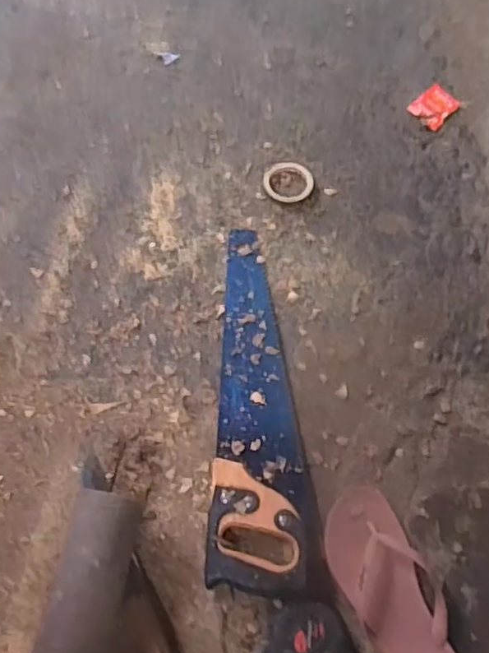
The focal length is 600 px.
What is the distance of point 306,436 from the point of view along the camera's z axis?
0.71 metres

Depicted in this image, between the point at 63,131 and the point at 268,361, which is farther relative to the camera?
the point at 63,131

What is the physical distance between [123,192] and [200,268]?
0.17 meters

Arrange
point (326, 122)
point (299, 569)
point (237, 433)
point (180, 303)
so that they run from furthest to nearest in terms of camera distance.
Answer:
1. point (326, 122)
2. point (180, 303)
3. point (237, 433)
4. point (299, 569)

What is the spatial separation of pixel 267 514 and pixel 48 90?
2.347 feet

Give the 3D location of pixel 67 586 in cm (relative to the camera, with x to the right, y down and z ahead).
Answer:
(-16.6, 24.5, 55.5)

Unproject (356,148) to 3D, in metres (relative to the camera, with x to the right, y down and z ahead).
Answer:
(0.162, -0.257, 0.889)

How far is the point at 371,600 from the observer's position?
1.996 ft

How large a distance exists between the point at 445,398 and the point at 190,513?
0.33 metres

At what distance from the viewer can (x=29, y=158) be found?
89.1 centimetres

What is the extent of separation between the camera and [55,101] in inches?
36.61

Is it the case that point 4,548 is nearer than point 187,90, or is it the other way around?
point 4,548

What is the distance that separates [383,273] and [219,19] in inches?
20.41

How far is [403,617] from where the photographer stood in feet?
1.99

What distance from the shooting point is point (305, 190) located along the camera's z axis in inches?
33.95

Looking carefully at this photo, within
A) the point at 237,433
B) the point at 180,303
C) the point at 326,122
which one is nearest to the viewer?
the point at 237,433

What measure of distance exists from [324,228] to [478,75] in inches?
13.60

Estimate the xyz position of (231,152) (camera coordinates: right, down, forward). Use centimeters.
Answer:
(-1.9, -25.3, 89.2)

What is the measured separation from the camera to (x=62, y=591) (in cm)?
55.3

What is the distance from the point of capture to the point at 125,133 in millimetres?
910

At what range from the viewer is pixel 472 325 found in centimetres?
76.0

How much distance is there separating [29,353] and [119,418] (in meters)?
0.15

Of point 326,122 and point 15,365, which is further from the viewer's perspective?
point 326,122
